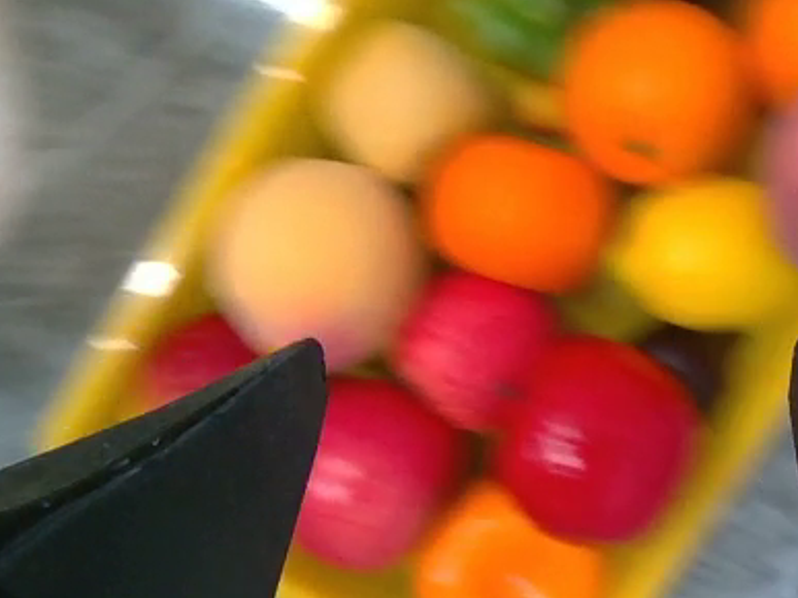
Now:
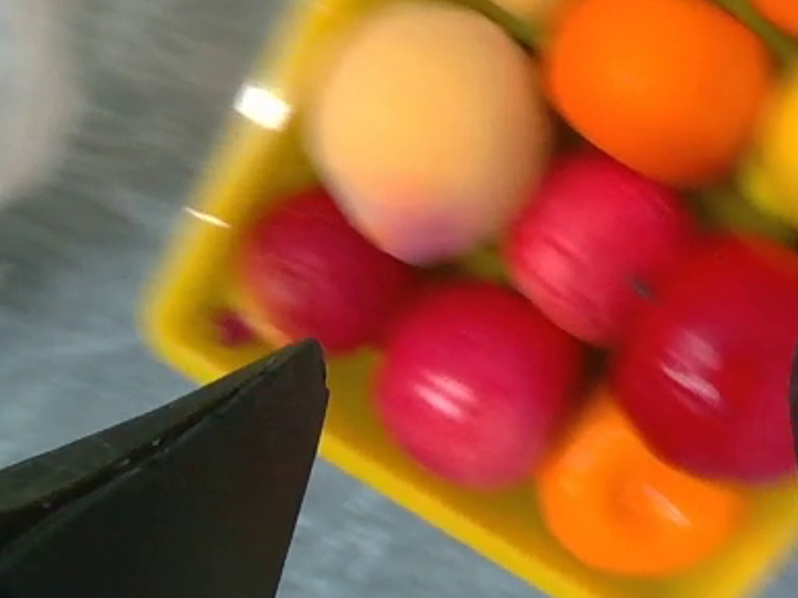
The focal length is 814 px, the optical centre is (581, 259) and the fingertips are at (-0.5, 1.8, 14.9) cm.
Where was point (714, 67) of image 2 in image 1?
[568, 197]
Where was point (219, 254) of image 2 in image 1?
[123, 371]
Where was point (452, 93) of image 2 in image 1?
[343, 228]
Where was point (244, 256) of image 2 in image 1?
[145, 375]
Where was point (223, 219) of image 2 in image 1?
[126, 342]
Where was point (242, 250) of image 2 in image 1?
[143, 369]
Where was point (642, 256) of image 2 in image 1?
[515, 351]
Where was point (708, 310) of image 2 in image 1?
[574, 394]
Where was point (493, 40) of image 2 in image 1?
[380, 186]
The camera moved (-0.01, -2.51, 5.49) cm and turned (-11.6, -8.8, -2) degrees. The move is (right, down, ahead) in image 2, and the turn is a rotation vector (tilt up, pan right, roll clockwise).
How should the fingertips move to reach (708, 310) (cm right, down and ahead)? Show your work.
Same point in image 1: (574, 394)
Lens distortion: small
Without the rotation = (574, 394) rotated by (11.6, 8.8, 2) degrees = (698, 230)
Disparity in y = 230 - 310 = -80 px
Pixels from centre = 230 - 259 = -29 px
Depth = (focal length · move down - pixels from centre · move ahead) / disparity = (814 · (-2.51) - (-29) · 5.49) / (-80) = (-2043.14 - (-159.21)) / (-80) = -1883.93 / (-80) = 23.5 cm
Right of the camera = (x - centre x) · depth / focal length = (708 - 581) · 23.5 / 814 = 3.7 cm
Down from the camera = (y - centre y) · depth / focal length = (310 - 259) · 23.5 / 814 = 1.5 cm
From the fingertips = (right, down, depth) - fingertips = (3.7, 1.5, 23.5) - (-0.5, 1.8, 14.9) = (4.2, -0.3, 8.6) cm
Would the fingertips close on that exact spot? no
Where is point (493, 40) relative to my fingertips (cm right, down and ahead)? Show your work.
Same point in image 1: (380, 186)
Lens distortion: small
Without the rotation = (380, 186) rotated by (11.6, 8.8, 2) degrees = (509, 13)
Disparity in y = 13 - 40 = -27 px
Pixels from centre = 13 - 259 = -246 px
Depth = (focal length · move down - pixels from centre · move ahead) / disparity = (814 · (-2.51) - (-246) · 5.49) / (-27) = (-2043.14 - (-1350.54)) / (-27) = -692.6 / (-27) = 25.7 cm
Right of the camera = (x - centre x) · depth / focal length = (493 - 581) · 25.7 / 814 = -2.8 cm
Down from the camera = (y - centre y) · depth / focal length = (40 - 259) · 25.7 / 814 = -6.9 cm
From the fingertips = (right, down, depth) - fingertips = (-2.8, -6.9, 25.7) - (-0.5, 1.8, 14.9) = (-2.3, -8.7, 10.8) cm
Would the fingertips close on that exact spot? no
